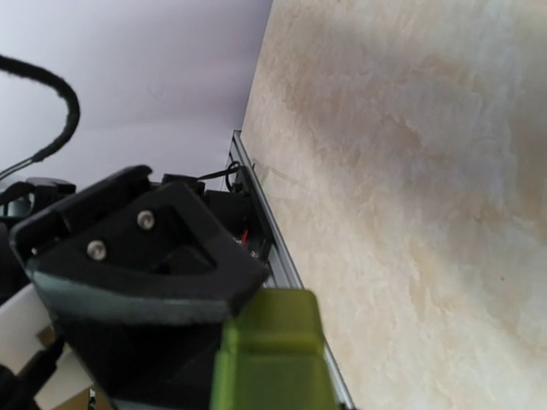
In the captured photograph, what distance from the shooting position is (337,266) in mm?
356

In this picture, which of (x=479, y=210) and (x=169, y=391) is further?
(x=479, y=210)

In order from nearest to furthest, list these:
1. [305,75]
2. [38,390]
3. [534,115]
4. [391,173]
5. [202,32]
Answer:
[38,390], [534,115], [391,173], [305,75], [202,32]

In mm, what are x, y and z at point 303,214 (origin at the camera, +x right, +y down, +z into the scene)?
(35, 9, 435)

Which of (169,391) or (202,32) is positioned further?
(202,32)

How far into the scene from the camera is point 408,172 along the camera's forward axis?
0.907 feet

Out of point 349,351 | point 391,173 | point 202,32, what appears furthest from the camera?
point 202,32

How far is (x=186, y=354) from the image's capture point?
15.8 cm

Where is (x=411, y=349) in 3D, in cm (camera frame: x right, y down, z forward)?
(8.7, 8.8, 25.2)

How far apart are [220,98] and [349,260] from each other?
472 mm

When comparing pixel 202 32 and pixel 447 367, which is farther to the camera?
pixel 202 32

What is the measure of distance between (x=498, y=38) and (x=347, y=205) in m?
0.179

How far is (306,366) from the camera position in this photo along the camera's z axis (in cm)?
8.7

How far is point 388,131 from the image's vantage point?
11.90 inches

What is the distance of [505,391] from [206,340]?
14.0cm

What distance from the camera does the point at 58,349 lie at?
0.146 meters

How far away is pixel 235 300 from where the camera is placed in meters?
0.107

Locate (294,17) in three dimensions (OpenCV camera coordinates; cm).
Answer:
(3.2, -23.7, 52.5)

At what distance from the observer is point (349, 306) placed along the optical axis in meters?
0.330

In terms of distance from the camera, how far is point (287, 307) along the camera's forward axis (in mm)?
103

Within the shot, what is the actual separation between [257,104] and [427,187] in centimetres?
42.7

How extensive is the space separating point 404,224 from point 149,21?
527 millimetres

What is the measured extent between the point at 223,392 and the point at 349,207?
0.919 ft
